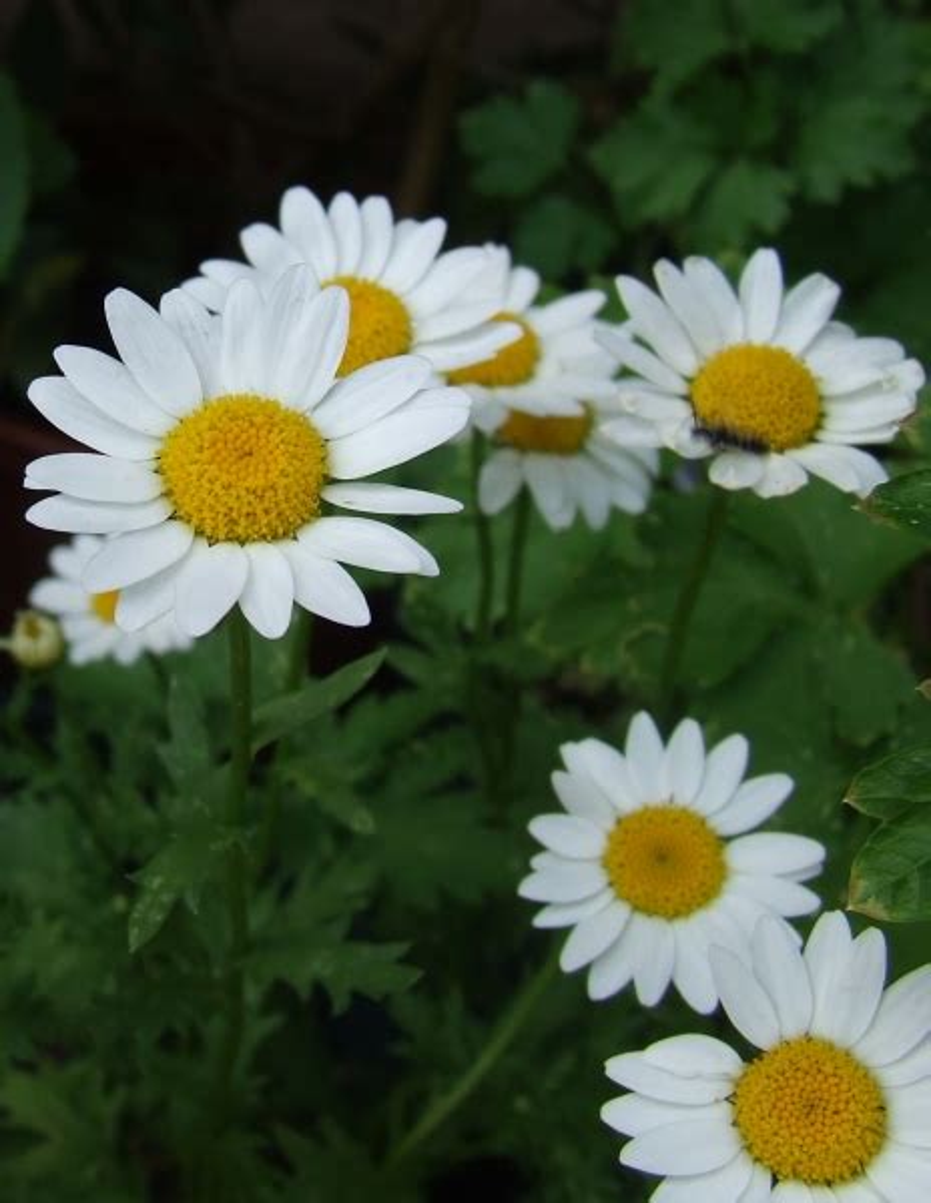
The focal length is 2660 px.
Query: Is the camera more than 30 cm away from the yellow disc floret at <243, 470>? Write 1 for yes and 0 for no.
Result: 0
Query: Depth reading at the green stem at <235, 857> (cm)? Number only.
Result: 26.1
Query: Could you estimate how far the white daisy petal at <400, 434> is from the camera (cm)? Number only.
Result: 23.6
